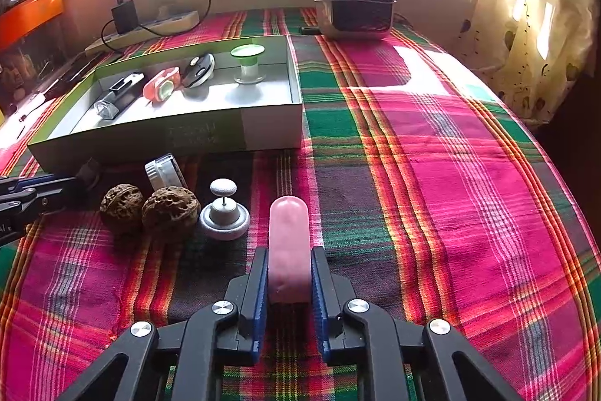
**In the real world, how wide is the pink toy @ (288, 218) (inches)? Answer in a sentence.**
Measured across, the pink toy @ (288, 218) comes to 0.7 in.

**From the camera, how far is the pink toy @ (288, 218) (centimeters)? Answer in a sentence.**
The camera sees the pink toy @ (288, 218) at a depth of 12.1 cm.

